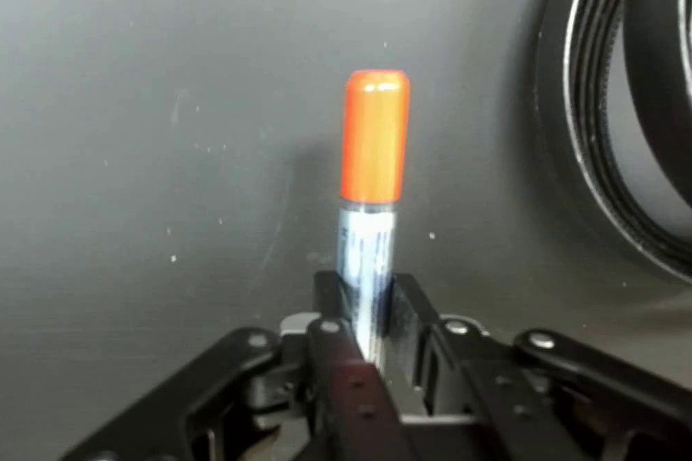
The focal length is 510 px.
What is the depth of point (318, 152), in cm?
22.4
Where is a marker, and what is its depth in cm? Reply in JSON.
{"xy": [376, 102], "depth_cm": 15.0}
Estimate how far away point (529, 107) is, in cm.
22.1
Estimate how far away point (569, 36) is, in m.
0.181
